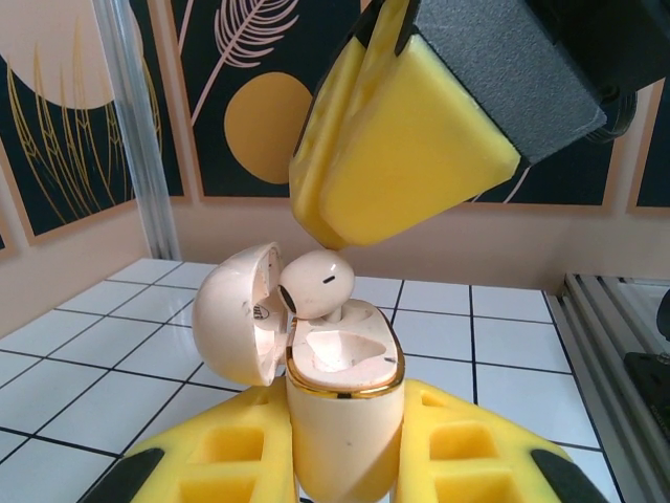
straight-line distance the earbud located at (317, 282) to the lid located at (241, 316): 1.9 cm.
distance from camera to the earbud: 9.3 cm.
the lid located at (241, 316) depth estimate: 8.1 cm.
